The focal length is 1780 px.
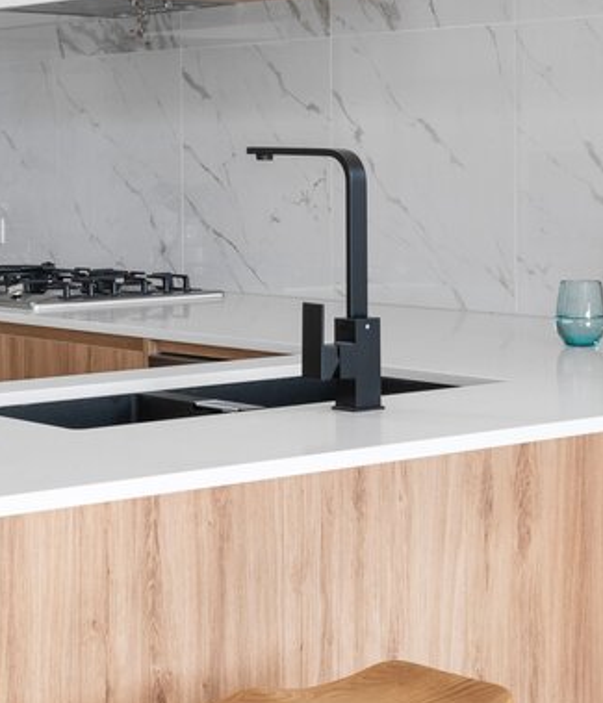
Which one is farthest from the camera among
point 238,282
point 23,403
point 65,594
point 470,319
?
point 238,282

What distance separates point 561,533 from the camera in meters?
2.56

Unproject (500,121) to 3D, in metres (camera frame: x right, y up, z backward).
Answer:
(0.42, 0.48, -3.72)

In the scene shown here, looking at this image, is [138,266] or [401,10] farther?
[138,266]

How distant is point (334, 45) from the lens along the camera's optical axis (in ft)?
13.5

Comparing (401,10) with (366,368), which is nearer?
(366,368)

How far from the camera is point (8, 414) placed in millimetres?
2656

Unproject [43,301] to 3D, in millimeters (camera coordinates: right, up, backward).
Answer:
(-585, 116, -4112)

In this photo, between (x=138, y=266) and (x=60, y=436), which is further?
(x=138, y=266)

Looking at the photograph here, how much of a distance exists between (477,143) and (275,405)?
46.4 inches

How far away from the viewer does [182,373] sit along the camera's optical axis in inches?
108

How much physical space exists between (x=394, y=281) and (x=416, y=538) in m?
1.66

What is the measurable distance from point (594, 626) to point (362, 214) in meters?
0.71

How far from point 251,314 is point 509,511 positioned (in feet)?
4.86

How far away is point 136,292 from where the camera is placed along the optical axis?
4328 millimetres

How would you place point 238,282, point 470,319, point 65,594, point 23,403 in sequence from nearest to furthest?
point 65,594, point 23,403, point 470,319, point 238,282

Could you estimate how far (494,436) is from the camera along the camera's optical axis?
2200 mm

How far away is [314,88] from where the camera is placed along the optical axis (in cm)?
418

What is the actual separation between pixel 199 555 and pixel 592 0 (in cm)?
174

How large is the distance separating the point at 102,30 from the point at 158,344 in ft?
4.95

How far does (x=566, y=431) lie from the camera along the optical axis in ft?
7.47

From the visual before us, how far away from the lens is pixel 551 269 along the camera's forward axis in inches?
143

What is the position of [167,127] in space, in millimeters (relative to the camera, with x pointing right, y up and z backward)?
(-347, 583, -4639)
